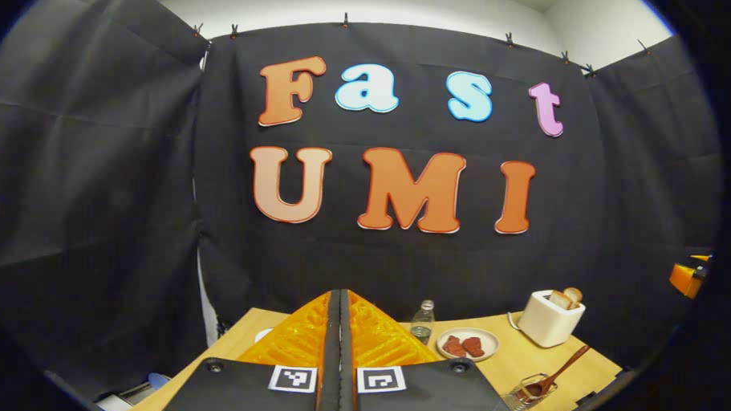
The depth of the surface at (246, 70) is 847 millimeters.
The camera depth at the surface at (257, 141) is 883 millimeters.
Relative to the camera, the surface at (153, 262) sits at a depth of 646 millimeters.
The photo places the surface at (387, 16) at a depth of 879 millimeters.
